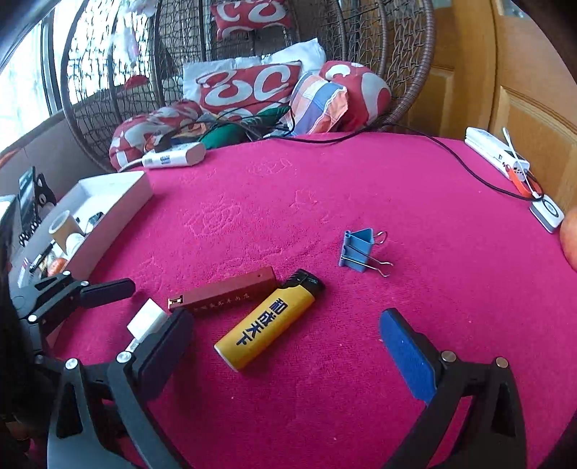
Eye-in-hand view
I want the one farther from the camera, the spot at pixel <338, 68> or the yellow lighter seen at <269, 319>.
spot at pixel <338, 68>
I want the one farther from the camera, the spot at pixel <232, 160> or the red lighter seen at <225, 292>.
spot at pixel <232, 160>
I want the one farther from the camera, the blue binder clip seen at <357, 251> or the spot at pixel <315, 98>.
spot at pixel <315, 98>
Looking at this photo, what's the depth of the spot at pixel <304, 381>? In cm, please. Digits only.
11.0
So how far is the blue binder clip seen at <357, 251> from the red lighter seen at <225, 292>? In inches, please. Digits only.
3.6
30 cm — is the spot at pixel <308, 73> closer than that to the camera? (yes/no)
No.
